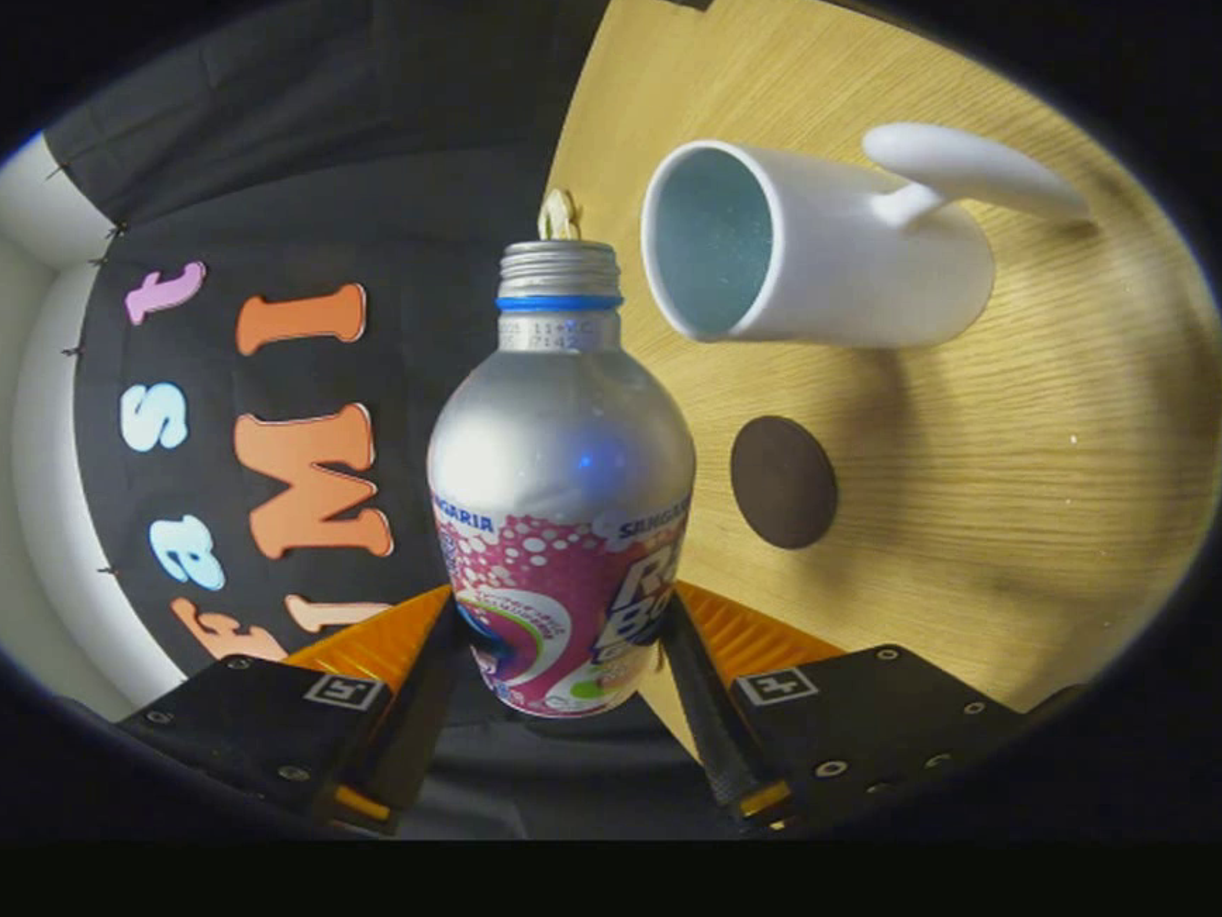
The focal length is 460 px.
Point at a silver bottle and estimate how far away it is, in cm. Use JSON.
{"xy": [558, 443], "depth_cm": 8.6}
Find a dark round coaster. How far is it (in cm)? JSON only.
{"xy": [796, 517], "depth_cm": 17.6}
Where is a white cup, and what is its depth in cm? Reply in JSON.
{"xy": [814, 250], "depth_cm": 7.3}
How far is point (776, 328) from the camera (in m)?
0.09
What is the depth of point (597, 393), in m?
0.09
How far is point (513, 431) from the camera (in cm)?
8.8
